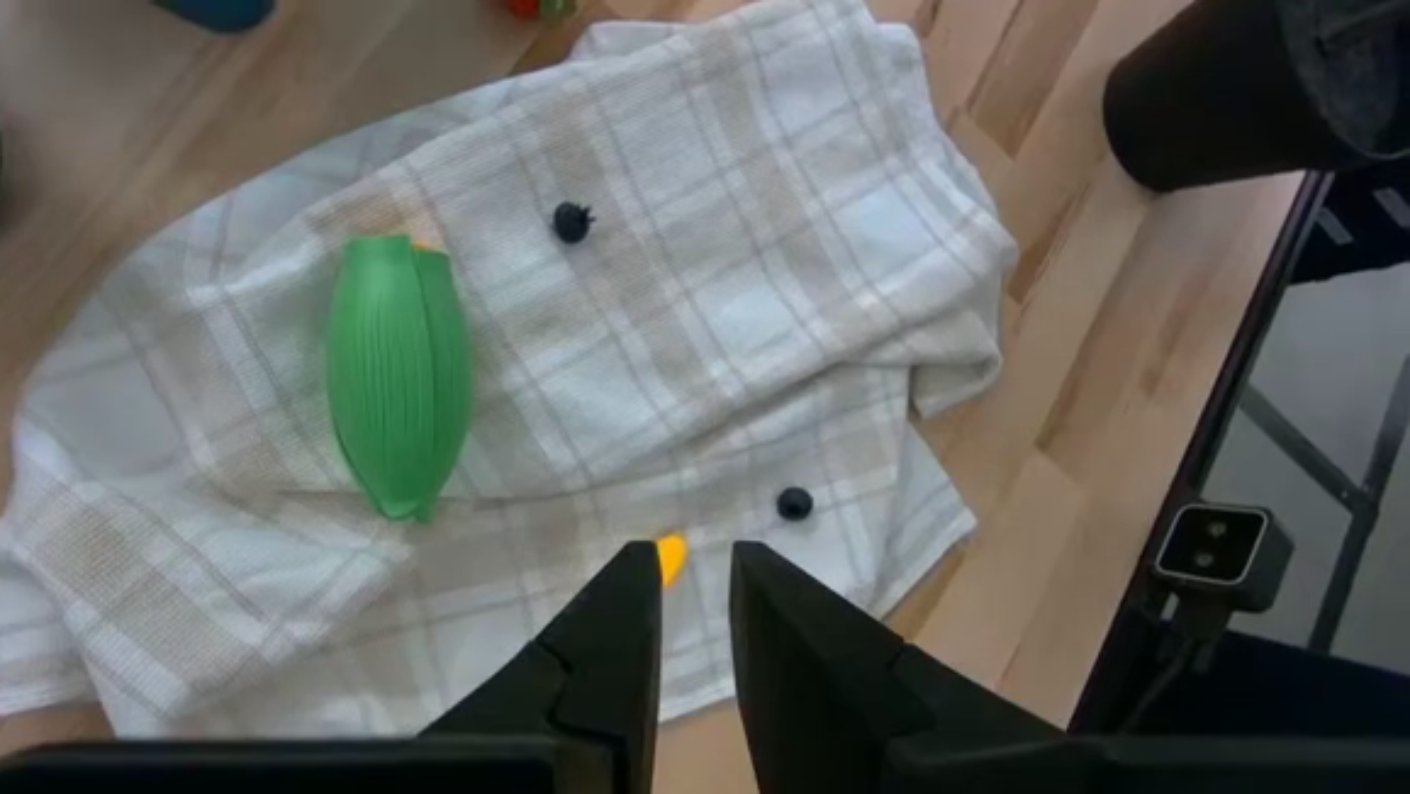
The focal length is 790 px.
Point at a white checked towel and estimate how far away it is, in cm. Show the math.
Pixel: (714, 349)
Edges: (23, 402), (995, 343)
Apparent span = √((995 − 23)² + (402 − 343)²) = 974 px
Actual span ≈ 37.1 cm
Distance = focal length × actual span / apparent span = 790 × 37.1 / 974 = 30.1 cm
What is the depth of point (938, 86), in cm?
39.3
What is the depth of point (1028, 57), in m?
0.416
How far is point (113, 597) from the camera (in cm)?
22.0
